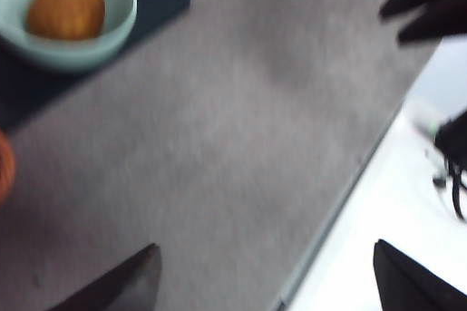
* **the golden fruit @ [66, 8] sideways correction:** left 16.6 cm
* **sensor-to-golden fruit @ [66, 8] distance:** 33.7 cm
